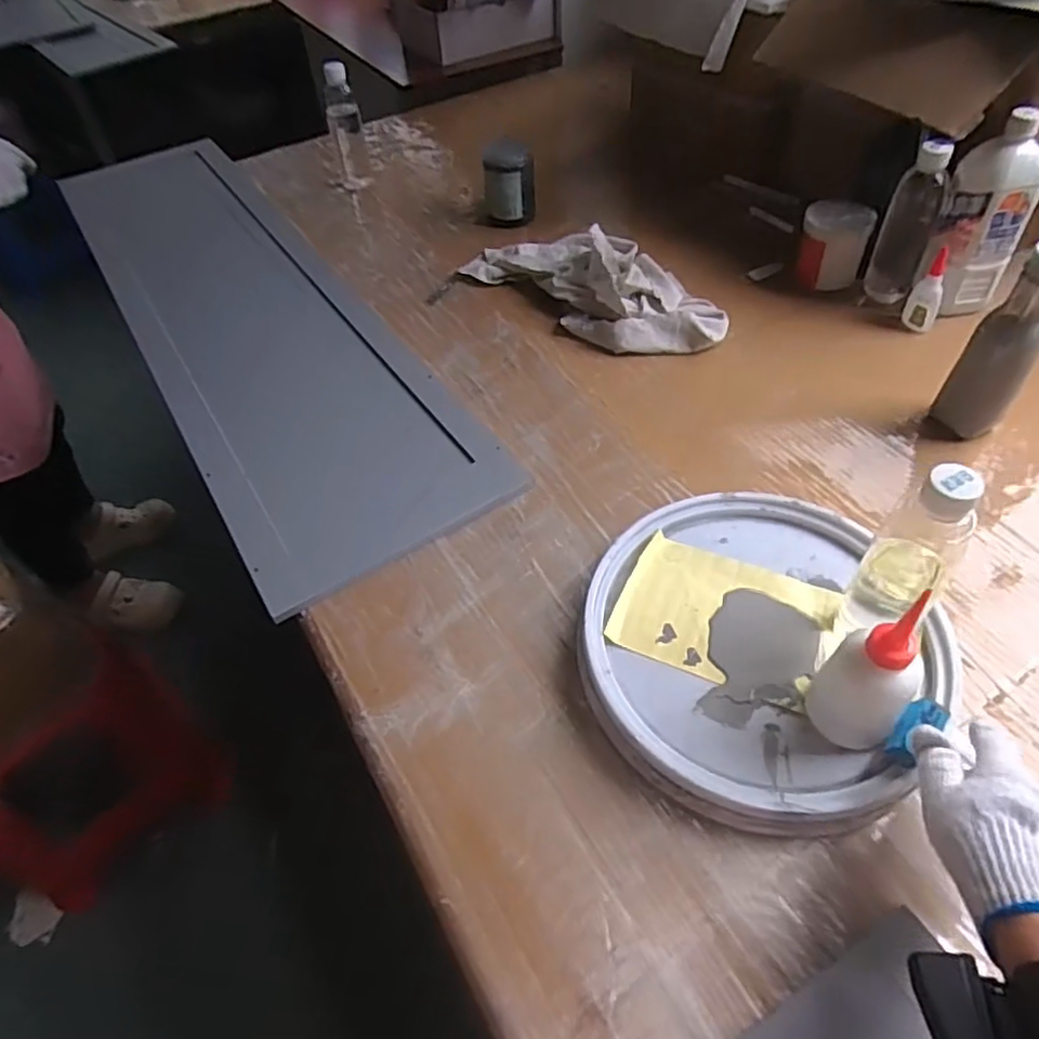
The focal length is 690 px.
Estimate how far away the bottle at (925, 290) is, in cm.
84.8
